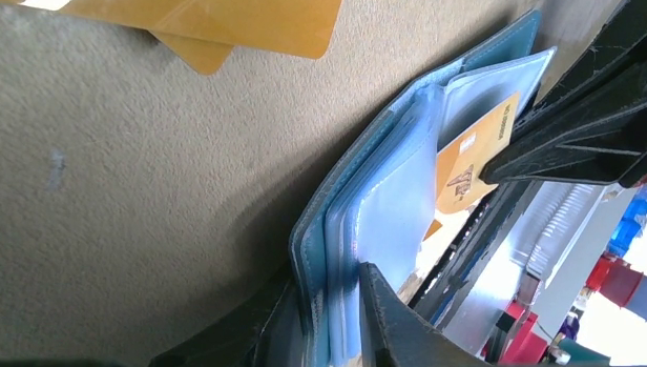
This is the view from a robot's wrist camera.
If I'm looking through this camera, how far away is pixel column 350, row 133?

14 cm

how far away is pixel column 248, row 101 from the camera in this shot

10 cm

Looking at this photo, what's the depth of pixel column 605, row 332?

245 cm

